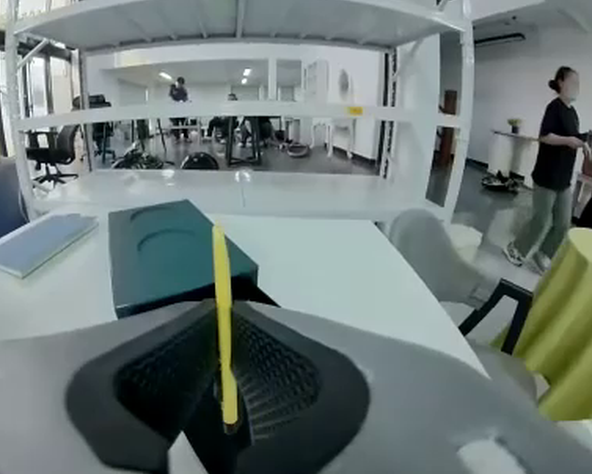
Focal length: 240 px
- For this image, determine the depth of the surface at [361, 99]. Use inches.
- roughly 128.8 inches
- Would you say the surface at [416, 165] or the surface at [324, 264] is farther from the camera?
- the surface at [416, 165]
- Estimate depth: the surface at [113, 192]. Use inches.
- roughly 32.5 inches
